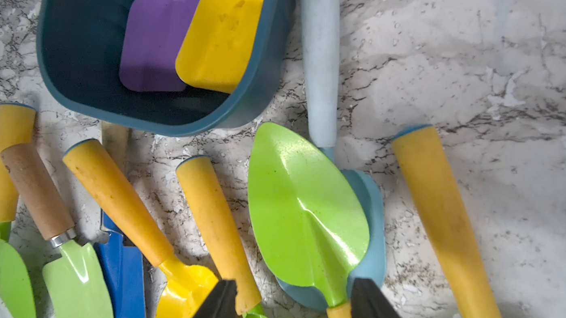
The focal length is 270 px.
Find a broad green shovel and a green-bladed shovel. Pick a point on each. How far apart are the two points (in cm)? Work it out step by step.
Broad green shovel: pixel (310, 228), depth ~ 17.5 cm
Green-bladed shovel: pixel (16, 115), depth ~ 25.1 cm
Gap in the image plane ~ 27.7 cm
Depth gap = 25.1 - 17.5 = 7.6 cm
Total distance = sqrt(gap in the image plane**2 + depth gap**2) = sqrt(27.7**2 + 7.6**2) = 28.7 cm
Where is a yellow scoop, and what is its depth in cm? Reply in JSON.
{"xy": [216, 49], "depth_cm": 19.7}
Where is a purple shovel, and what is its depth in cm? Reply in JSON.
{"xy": [164, 6], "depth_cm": 22.3}
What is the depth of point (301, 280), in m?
0.178
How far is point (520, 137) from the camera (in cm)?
15.7
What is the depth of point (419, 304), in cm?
16.7
